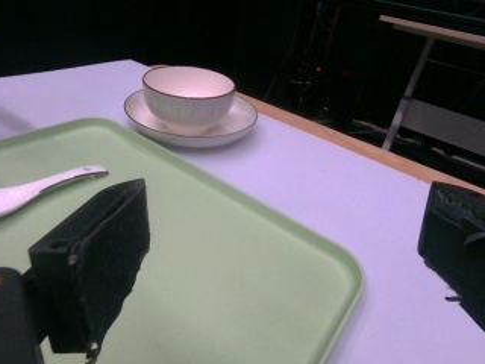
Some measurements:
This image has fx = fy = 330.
farther one between the point at (242, 174) and the spoon located at (5, 196): point at (242, 174)
the point at (341, 193) vs the point at (73, 91) closest: point at (341, 193)
distance from camera to the point at (335, 211) (cm): 35.1
depth of the point at (179, 297) (cm): 23.6
the point at (365, 117) camera distance (cm): 199.5
the point at (311, 110) range from camera (cm): 213.0
